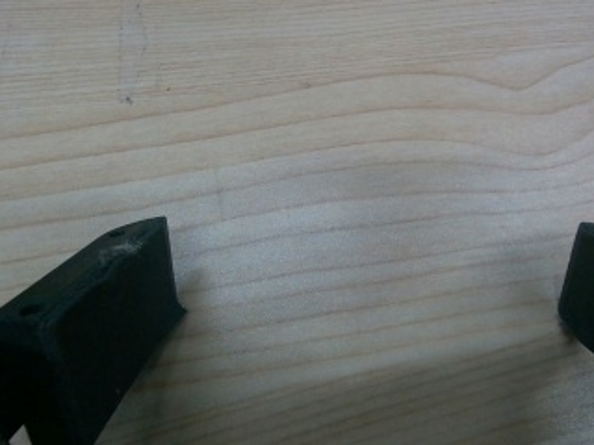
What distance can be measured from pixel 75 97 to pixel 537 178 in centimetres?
14.1

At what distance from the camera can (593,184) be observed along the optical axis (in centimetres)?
10.7

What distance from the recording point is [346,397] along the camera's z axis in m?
0.090

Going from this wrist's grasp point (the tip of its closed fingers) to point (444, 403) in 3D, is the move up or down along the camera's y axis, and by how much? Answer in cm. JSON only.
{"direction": "down", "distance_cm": 3.3}

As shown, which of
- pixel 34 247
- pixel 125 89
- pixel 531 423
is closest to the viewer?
pixel 531 423

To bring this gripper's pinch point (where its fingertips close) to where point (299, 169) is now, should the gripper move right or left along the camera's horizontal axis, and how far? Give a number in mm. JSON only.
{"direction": "left", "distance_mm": 18}

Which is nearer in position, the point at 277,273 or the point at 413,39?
the point at 277,273

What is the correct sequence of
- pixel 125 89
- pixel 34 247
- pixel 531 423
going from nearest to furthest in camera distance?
1. pixel 531 423
2. pixel 34 247
3. pixel 125 89

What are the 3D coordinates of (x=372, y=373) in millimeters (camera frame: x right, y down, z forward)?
(17, 35, 91)

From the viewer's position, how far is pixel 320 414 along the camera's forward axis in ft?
0.291

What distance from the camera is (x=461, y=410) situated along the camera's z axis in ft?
0.282

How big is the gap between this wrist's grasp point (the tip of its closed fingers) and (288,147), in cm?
3.7

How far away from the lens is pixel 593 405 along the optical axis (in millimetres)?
84

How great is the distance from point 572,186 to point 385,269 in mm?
60

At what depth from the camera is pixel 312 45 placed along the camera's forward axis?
135mm

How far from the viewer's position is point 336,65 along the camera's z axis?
0.429 ft

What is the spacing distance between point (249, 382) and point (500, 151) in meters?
0.093

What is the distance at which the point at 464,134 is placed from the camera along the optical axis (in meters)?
0.117

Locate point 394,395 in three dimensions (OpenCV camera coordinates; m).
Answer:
(0.022, 0.039, 0.089)

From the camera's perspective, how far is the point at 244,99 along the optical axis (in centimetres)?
12.7

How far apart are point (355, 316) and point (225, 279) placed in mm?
34

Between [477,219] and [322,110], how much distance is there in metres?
0.056

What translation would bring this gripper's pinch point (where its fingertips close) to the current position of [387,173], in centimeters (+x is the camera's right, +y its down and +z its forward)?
(0.7, -2.2, 0.1)

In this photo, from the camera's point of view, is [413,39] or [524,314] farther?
[413,39]

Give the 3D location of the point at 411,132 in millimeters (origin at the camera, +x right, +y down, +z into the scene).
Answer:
(34, -27, 118)

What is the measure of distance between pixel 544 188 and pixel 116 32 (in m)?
0.147

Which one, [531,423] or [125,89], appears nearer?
[531,423]
